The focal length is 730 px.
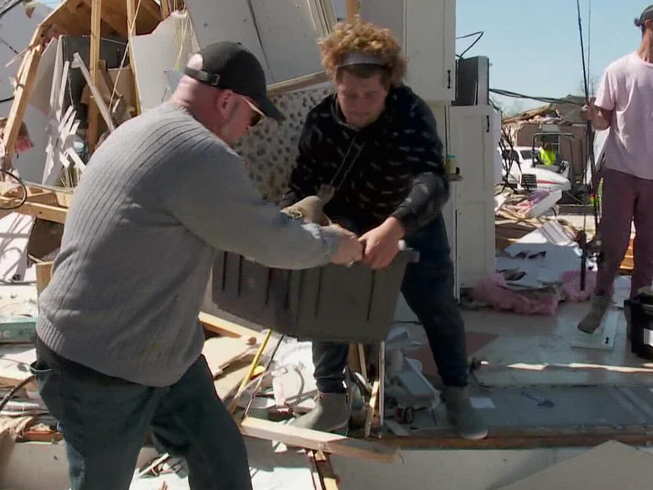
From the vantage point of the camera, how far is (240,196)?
175 centimetres

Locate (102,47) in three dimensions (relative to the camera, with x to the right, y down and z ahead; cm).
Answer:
(-208, -183, 682)

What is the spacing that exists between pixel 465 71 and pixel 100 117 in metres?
3.16

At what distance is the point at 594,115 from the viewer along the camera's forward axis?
410 cm

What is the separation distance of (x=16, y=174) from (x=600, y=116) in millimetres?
5246

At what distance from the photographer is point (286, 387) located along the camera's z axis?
314 centimetres

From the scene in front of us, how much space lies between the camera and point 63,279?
180 centimetres

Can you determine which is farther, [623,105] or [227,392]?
[623,105]

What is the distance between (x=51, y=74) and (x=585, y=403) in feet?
19.0

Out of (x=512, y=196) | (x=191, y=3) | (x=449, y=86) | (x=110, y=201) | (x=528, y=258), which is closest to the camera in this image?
(x=110, y=201)

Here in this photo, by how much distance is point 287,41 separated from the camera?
3.76 meters

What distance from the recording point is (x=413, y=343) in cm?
397

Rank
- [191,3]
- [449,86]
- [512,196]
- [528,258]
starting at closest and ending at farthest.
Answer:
[191,3] → [449,86] → [528,258] → [512,196]

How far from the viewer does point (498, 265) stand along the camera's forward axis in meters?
6.18

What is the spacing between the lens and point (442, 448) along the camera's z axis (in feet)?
9.49

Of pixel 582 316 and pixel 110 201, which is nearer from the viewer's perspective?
pixel 110 201

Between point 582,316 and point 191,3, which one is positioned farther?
point 582,316

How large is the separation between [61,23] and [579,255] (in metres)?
5.43

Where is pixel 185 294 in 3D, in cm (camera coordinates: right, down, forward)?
(-36, 12, 185)

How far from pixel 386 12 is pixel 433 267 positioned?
2103 millimetres

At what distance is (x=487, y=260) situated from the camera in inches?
210

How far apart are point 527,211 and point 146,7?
219 inches

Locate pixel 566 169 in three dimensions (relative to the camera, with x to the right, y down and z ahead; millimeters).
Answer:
(6093, -1918, 18750)
